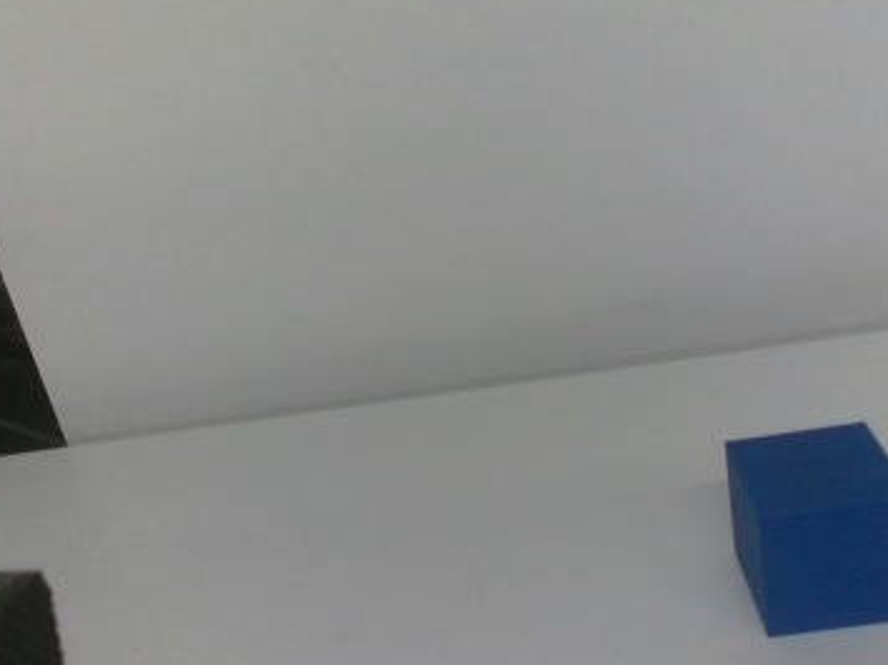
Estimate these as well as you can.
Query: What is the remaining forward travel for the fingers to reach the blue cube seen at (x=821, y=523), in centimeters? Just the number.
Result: 22.6
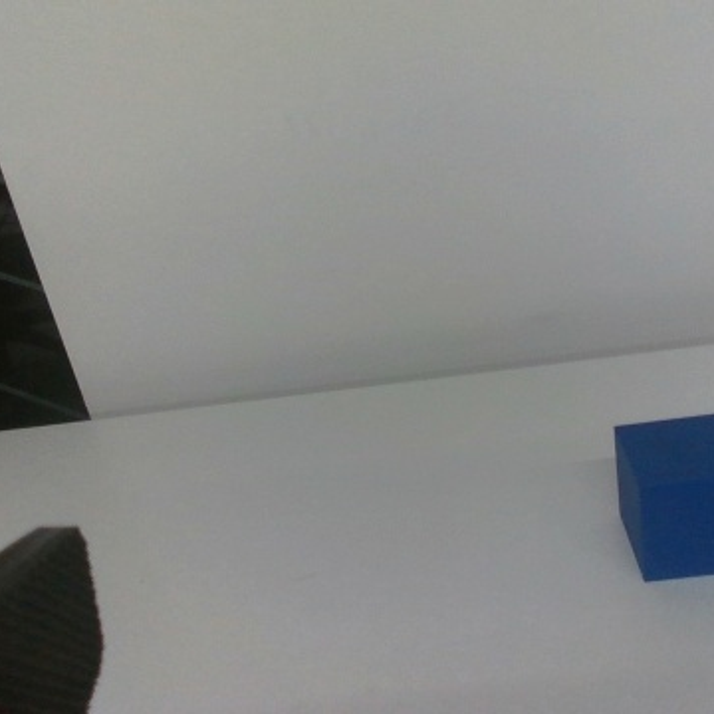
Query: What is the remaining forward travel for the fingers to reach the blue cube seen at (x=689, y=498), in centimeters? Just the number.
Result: 22.5
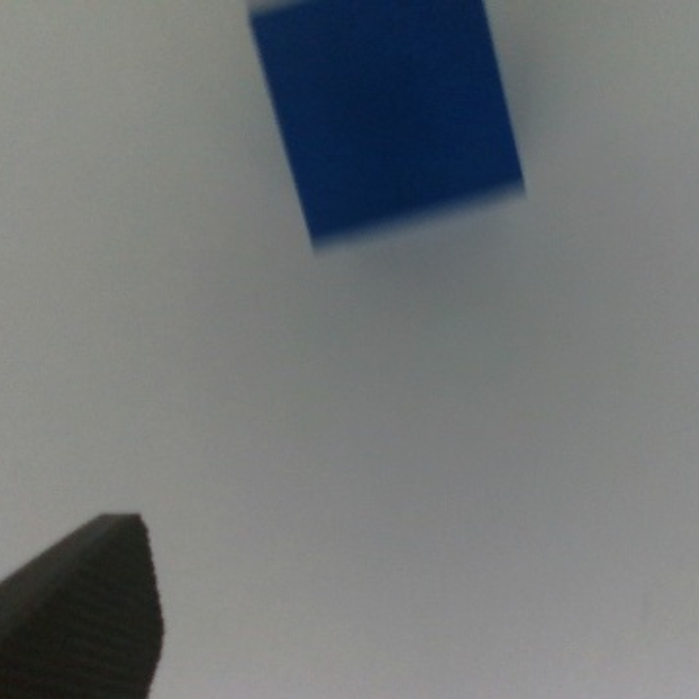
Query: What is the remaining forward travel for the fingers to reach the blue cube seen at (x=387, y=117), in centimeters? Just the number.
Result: 9.4
